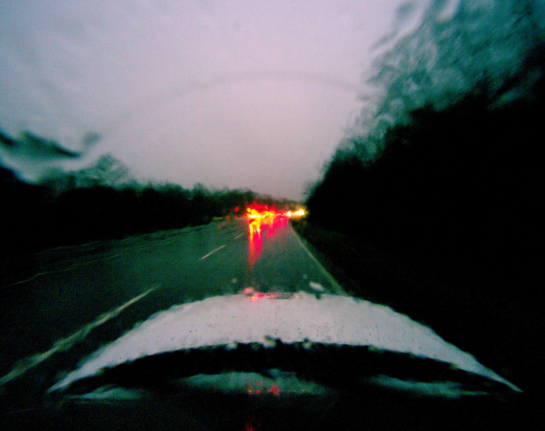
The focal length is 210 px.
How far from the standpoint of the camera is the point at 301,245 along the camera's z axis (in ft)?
35.5

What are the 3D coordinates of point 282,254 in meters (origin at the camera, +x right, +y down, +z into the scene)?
(0.40, 1.46, 8.14)

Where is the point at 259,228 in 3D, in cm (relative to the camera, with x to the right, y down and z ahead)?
(-201, 200, 3539)

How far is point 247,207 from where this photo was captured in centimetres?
7517

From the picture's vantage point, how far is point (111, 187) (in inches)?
1119

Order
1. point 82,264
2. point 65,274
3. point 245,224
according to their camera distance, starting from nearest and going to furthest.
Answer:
point 65,274
point 82,264
point 245,224

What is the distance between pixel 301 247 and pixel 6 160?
924 inches

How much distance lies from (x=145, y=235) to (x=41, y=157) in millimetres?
11318

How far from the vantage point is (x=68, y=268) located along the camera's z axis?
6361mm

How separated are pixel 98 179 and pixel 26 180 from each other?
10506mm

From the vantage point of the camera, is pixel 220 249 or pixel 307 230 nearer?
pixel 220 249

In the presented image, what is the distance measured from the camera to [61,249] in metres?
9.97

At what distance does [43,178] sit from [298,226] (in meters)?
24.1

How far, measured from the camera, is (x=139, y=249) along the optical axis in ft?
30.8

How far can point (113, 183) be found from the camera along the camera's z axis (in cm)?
2828

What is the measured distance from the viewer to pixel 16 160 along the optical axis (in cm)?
1677

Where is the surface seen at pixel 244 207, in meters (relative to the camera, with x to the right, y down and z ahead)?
(-9.69, -2.76, 75.21)

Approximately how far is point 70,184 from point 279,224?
34065 millimetres

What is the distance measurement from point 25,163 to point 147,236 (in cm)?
1137

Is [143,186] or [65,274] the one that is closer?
[65,274]

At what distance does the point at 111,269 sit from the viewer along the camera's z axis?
20.4ft

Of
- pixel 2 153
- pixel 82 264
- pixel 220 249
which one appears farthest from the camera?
pixel 2 153

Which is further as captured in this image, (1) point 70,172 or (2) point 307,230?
(1) point 70,172
